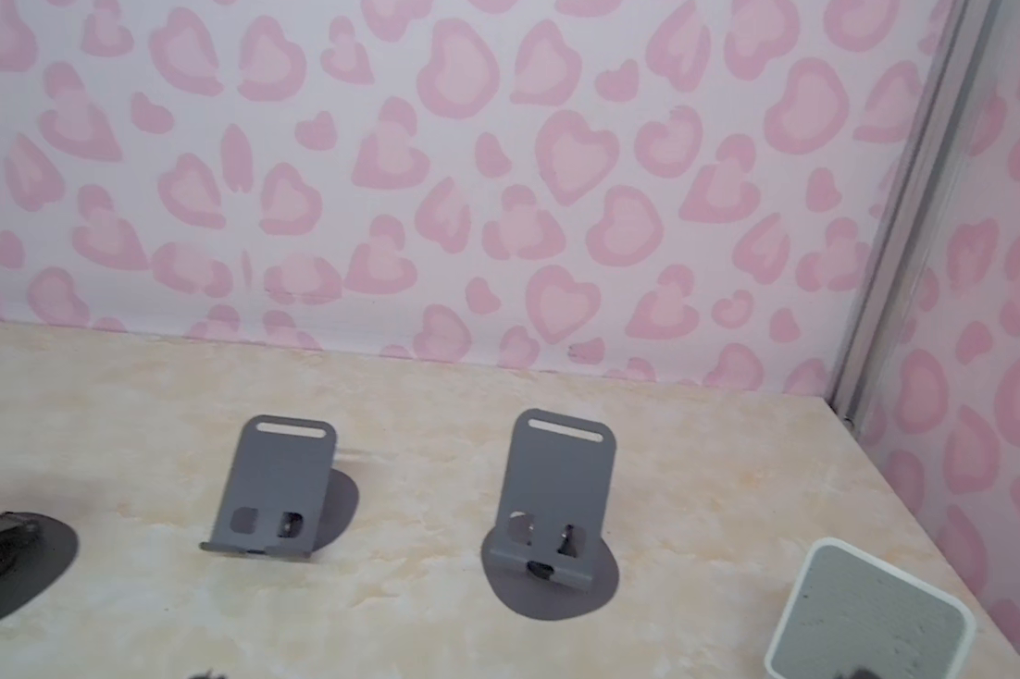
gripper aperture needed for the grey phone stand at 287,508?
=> The real-world width of the grey phone stand at 287,508 is close to 8.4 cm.
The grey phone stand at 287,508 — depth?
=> The grey phone stand at 287,508 lies at roughly 37.0 cm from the camera.
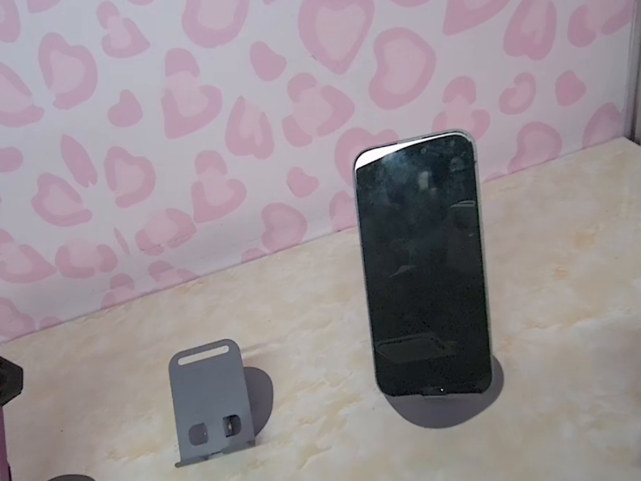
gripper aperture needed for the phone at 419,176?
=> The real-world width of the phone at 419,176 is close to 6.9 cm.
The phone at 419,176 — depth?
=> The phone at 419,176 lies at roughly 28.1 cm from the camera.
